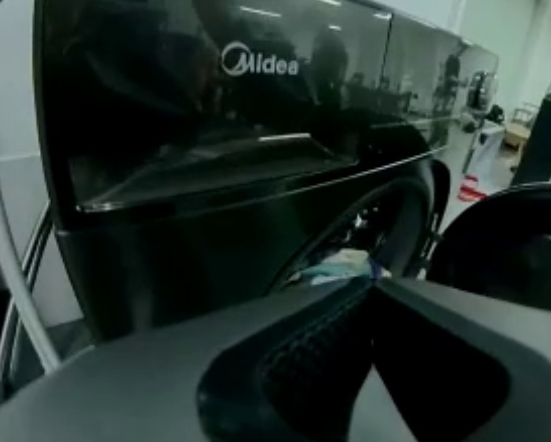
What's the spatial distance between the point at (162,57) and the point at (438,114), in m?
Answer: 0.303 m
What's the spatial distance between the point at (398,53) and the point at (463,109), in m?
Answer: 0.200 m
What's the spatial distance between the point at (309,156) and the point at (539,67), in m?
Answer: 6.340 m
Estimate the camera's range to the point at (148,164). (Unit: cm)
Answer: 16.0 cm
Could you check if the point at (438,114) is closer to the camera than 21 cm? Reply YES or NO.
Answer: NO
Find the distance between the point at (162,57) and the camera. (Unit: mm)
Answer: 131 mm
